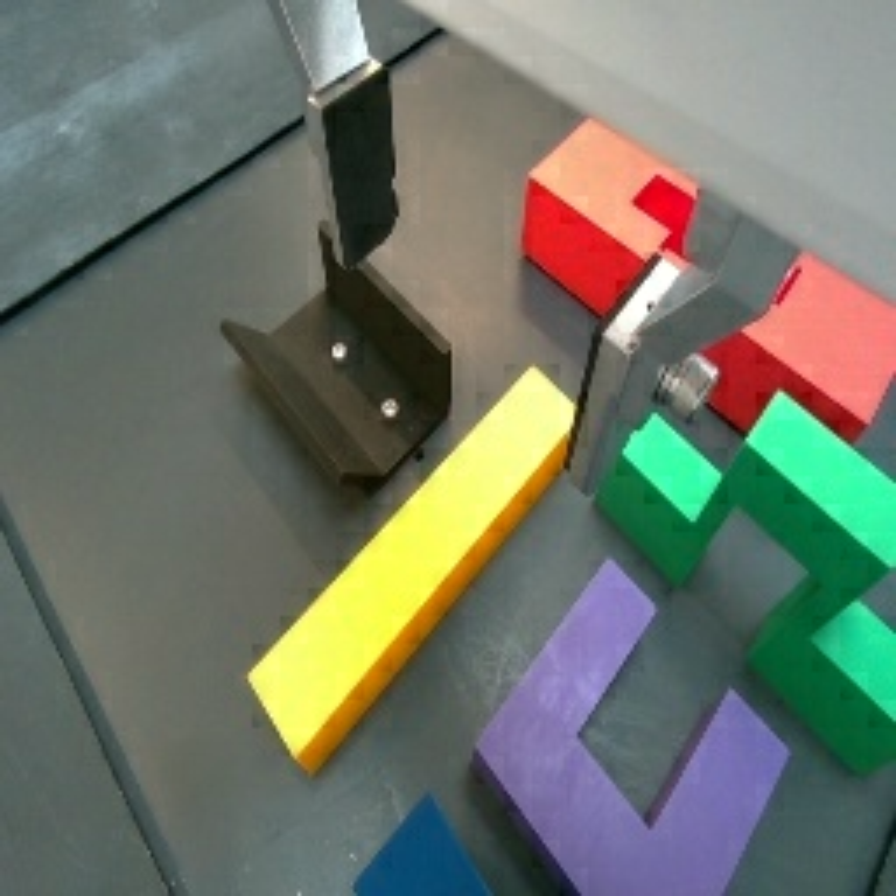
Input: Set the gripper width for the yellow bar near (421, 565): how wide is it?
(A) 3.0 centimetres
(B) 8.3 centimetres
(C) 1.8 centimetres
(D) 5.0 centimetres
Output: D
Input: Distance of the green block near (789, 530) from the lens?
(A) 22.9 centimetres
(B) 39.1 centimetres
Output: A
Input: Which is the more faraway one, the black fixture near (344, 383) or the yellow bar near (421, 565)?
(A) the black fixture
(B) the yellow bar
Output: A
